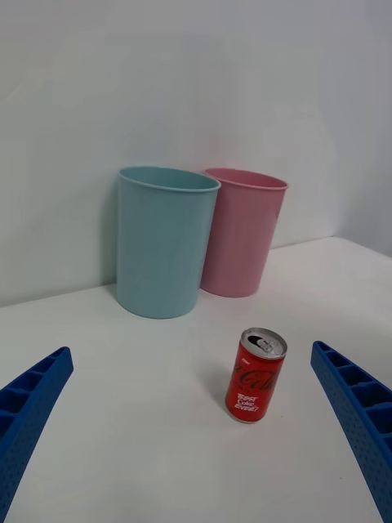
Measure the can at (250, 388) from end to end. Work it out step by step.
Physical size ≈ 11.4 cm
Edges: (241, 422), (268, 329)
Size in the image = √((268 - 241)² + (422 - 329)²) = 97 px
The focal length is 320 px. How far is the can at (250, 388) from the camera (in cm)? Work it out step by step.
Distance = focal length · physical size / size in the image = 320 · 11.4 / 97 = 37.6 cm
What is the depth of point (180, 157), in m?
0.599
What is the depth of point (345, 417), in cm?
11.4
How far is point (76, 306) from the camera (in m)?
0.541
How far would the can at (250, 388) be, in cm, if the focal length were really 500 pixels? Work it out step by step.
Distance = focal length · physical size / size in the image = 500 · 11.4 / 97 = 58.8 cm
